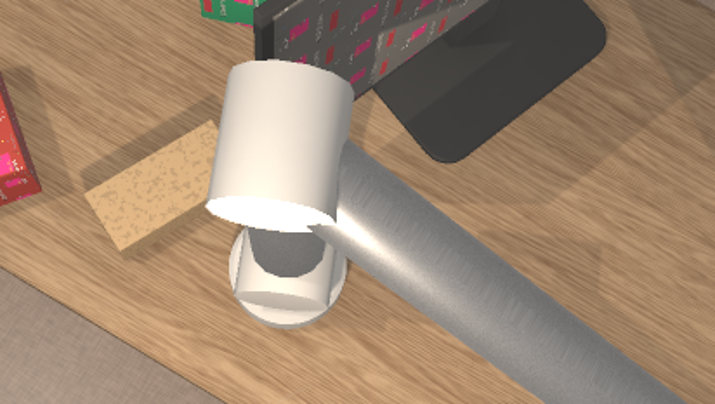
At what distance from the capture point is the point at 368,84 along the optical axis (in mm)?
1031

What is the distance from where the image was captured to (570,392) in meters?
0.809

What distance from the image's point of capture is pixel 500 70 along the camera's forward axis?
1.172 meters

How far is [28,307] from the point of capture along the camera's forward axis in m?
1.783

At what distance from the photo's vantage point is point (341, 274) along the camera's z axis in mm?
1088

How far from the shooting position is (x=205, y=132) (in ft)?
3.628

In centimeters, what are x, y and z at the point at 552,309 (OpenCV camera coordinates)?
(12.6, 6.9, 80.3)

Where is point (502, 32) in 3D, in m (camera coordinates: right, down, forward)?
(0.138, -0.162, 1.182)

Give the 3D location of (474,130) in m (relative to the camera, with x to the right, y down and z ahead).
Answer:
(0.109, -0.066, 1.155)

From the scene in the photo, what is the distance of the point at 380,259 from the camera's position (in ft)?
2.492

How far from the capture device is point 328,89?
0.733 metres

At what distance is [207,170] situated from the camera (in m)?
1.097
